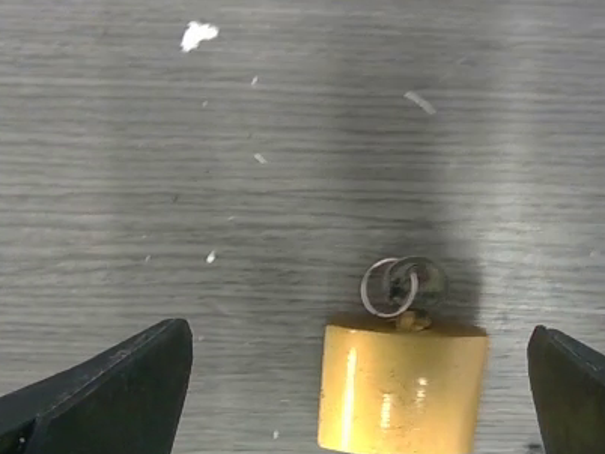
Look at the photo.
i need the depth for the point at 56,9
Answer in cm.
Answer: 17.4
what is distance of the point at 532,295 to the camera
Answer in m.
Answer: 0.176
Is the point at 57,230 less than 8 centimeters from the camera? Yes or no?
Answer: no
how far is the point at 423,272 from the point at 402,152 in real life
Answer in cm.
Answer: 3.7
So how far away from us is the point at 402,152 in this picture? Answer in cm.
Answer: 17.2
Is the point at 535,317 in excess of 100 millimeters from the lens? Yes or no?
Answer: yes
